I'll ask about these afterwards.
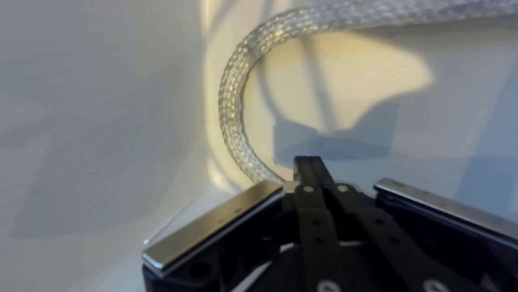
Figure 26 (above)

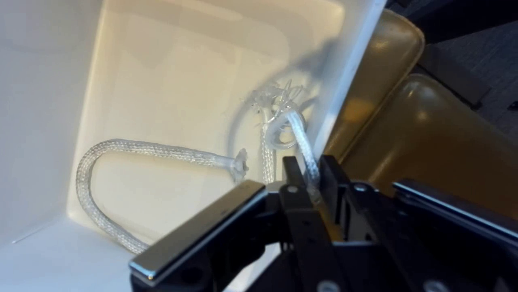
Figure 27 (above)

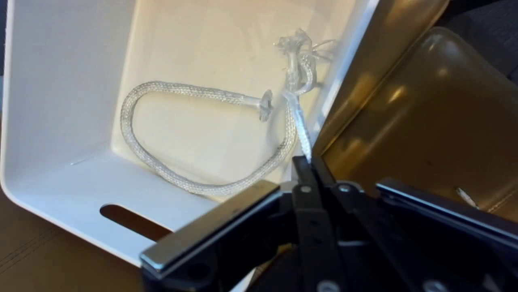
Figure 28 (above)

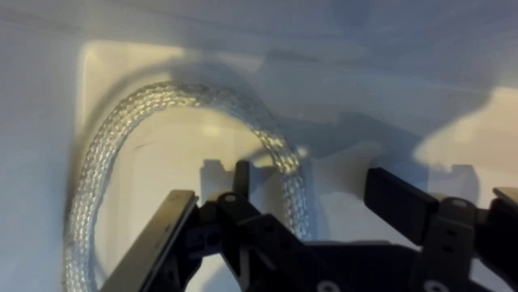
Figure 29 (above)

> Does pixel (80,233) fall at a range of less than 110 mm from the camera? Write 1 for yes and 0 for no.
0
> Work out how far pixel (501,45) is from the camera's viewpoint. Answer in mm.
Approximately 145 mm
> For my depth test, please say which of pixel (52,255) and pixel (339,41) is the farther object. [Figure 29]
Pixel (52,255)
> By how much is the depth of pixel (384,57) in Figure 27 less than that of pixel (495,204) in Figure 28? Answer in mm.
68 mm
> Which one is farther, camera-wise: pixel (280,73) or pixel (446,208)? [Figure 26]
Pixel (280,73)
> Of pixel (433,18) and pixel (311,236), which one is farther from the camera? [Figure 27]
Pixel (433,18)
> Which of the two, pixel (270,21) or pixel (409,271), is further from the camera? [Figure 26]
Pixel (270,21)
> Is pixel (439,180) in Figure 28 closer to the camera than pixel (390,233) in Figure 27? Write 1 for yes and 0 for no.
0
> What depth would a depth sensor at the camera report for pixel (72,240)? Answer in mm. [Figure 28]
Approximately 355 mm
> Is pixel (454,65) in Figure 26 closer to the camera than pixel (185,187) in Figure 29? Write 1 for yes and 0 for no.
1
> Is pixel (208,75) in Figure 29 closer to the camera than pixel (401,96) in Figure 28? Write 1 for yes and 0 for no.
1
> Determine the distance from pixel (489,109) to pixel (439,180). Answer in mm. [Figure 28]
Approximately 99 mm
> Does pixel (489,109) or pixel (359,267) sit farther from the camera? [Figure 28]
Pixel (489,109)
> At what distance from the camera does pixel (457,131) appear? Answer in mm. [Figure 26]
Approximately 159 mm
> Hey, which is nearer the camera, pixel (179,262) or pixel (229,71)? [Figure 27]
Pixel (179,262)
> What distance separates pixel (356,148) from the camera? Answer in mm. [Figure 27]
Approximately 326 mm
